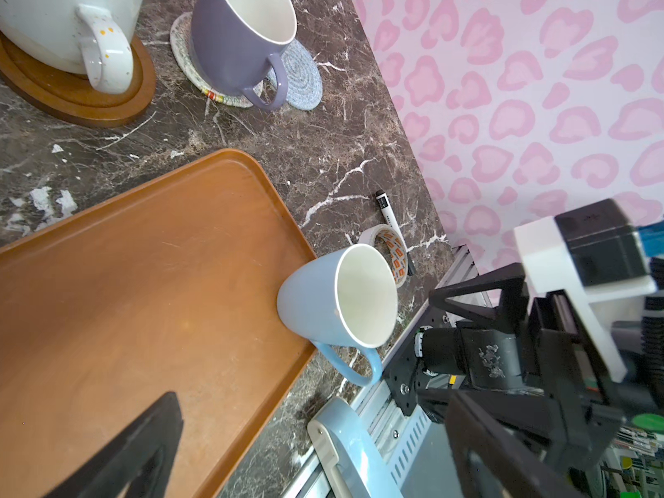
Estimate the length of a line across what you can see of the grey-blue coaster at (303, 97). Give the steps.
Physical span ≈ 10.6 cm
Edges: (298, 41), (306, 110)
Apparent span = √((306 − 298)² + (110 − 41)²) = 69 px
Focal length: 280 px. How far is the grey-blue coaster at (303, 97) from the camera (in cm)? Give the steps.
Distance = focal length × physical span / apparent span = 280 × 10.6 / 69 = 43.0 cm
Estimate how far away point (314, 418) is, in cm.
28.9
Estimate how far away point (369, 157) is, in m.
0.48
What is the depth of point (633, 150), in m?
0.45
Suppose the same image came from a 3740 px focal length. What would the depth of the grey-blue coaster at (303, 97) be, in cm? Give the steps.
Distance = focal length × physical span / apparent span = 3740 × 10.6 / 69 = 574.6 cm
